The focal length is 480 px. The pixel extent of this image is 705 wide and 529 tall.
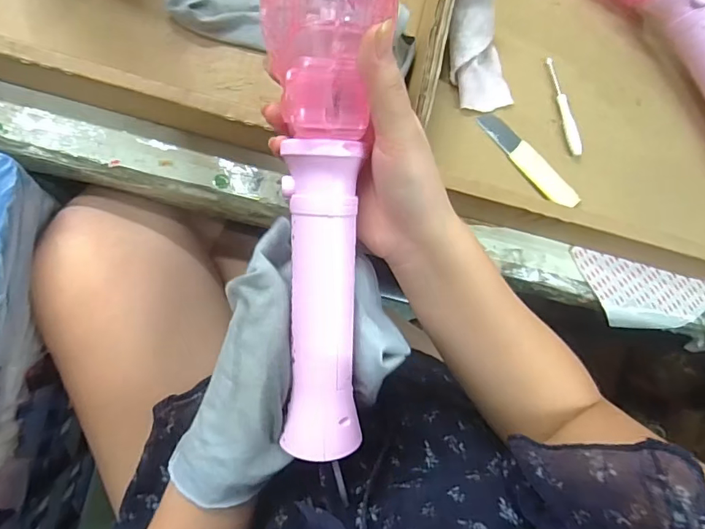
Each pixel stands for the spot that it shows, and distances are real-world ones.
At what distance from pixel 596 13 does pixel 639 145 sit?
0.396 feet

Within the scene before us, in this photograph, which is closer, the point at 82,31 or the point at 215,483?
the point at 215,483

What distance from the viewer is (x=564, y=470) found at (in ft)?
0.84

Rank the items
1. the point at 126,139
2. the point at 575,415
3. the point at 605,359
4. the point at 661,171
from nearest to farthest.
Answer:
1. the point at 575,415
2. the point at 126,139
3. the point at 661,171
4. the point at 605,359

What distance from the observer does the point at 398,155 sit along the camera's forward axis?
0.25 metres

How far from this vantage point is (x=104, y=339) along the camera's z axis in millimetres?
362

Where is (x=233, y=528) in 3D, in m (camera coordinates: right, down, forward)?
(-0.075, 0.166, 0.305)

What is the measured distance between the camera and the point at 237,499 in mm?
301

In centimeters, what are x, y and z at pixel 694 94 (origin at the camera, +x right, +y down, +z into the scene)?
(29.5, -14.7, 41.8)

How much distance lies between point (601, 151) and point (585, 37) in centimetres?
10.3

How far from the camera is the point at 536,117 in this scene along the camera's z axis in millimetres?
402

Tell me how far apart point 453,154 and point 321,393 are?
0.720 feet

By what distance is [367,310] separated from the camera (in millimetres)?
303

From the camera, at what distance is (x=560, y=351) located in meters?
0.33

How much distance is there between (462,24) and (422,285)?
8.49 inches

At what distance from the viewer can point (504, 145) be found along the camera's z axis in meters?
0.39

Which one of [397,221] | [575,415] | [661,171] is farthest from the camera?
[661,171]

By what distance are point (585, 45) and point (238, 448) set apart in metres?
0.42

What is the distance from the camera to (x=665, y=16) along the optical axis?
1.296 feet

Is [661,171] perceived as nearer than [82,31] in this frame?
No

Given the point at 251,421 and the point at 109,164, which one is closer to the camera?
the point at 251,421

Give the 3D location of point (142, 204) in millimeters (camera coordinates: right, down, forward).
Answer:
(-179, -51, 412)

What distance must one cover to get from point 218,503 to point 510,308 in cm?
21.9
